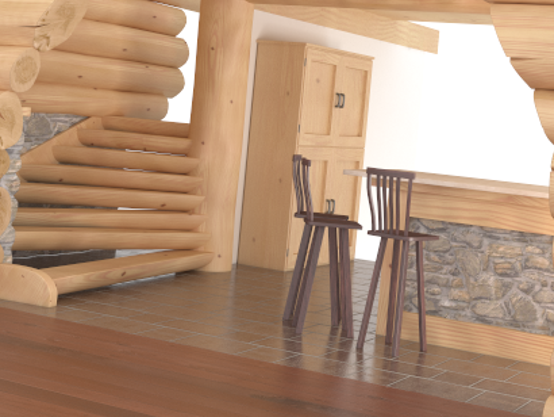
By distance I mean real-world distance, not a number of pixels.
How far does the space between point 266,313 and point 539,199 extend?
249 cm

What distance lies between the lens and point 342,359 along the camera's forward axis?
8417 mm

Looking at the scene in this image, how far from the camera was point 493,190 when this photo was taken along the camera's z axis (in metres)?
8.89

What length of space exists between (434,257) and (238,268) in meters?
3.58

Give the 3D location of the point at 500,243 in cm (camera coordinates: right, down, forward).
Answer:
(168, 25, 910)

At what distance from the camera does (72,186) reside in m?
11.6

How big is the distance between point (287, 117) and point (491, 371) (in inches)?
190

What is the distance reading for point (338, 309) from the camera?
10.0 meters

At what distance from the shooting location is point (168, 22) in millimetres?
13338

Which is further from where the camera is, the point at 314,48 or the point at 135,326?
the point at 314,48

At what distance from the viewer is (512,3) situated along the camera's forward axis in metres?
7.41

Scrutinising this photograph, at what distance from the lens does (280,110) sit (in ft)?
41.5

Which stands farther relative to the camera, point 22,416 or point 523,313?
point 523,313

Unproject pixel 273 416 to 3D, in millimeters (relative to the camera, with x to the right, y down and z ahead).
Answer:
(-19, 1130, 6702)

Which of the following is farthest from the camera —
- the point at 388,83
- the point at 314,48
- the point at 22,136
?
the point at 388,83

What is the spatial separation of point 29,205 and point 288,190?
106 inches

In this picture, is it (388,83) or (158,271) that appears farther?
(388,83)

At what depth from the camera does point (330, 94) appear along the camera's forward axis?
13.2 m

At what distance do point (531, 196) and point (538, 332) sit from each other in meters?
1.01

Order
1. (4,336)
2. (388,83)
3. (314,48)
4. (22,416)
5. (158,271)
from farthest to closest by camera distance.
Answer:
(388,83)
(314,48)
(158,271)
(4,336)
(22,416)

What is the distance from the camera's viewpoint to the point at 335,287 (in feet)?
31.9

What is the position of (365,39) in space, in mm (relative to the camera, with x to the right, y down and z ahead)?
(1140, -2163, 15306)

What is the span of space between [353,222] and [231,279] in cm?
260
